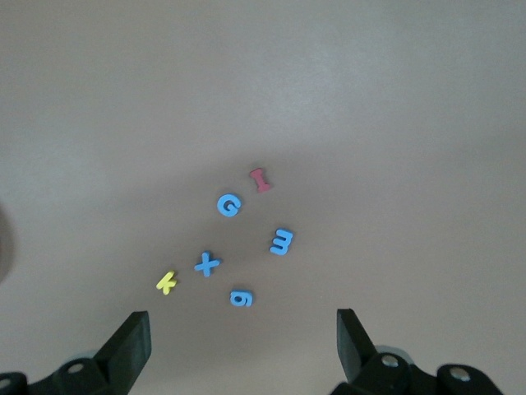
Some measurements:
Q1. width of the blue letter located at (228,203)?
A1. I'd put it at 3.1cm.

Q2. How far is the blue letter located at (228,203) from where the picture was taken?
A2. Around 45.6cm.

